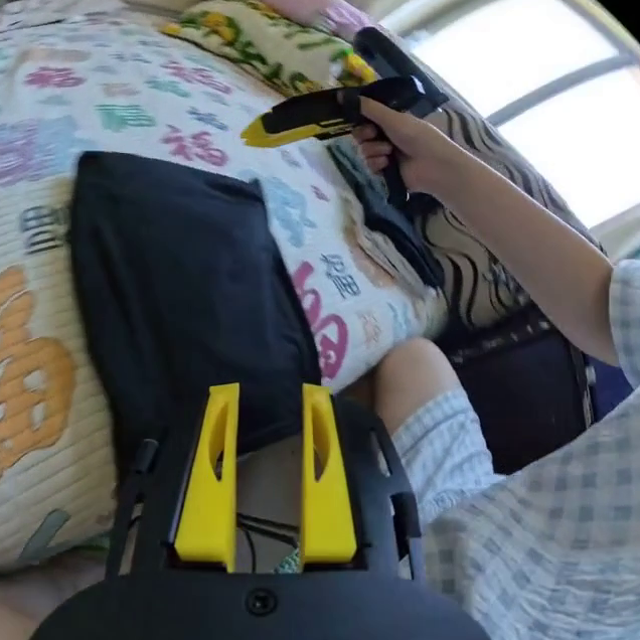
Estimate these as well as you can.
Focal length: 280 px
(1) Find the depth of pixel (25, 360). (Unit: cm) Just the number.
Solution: 14.4
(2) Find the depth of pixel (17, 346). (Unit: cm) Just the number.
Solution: 14.3
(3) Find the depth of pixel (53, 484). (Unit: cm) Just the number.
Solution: 12.4
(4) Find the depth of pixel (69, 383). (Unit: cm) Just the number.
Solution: 16.6
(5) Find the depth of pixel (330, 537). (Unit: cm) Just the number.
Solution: 5.5
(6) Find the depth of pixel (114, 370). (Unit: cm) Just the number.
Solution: 18.7
